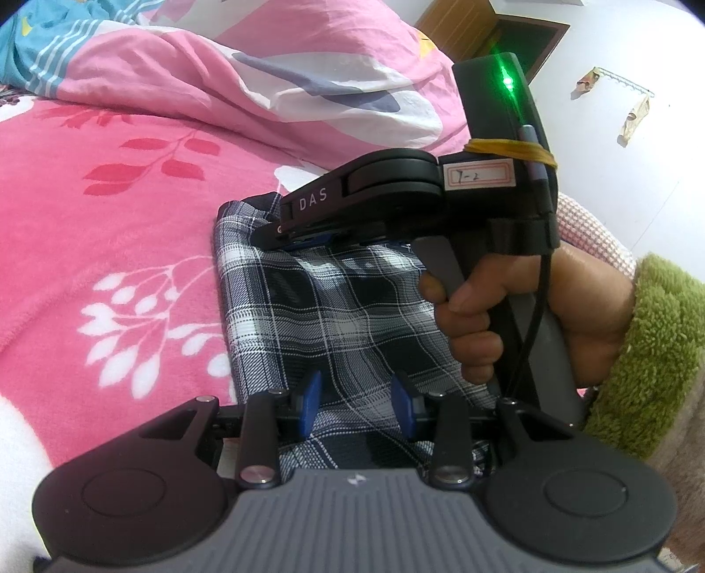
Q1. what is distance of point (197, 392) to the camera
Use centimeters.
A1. 13 centimeters or so.

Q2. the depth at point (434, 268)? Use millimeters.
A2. Estimated at 157 millimeters.

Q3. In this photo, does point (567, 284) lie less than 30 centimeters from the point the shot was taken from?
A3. Yes.

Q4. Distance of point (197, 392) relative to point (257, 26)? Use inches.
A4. Approximately 19 inches.

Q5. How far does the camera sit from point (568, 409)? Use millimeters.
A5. It's roughly 119 millimeters from the lens.

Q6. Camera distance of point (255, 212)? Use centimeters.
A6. It's about 22 centimeters away.

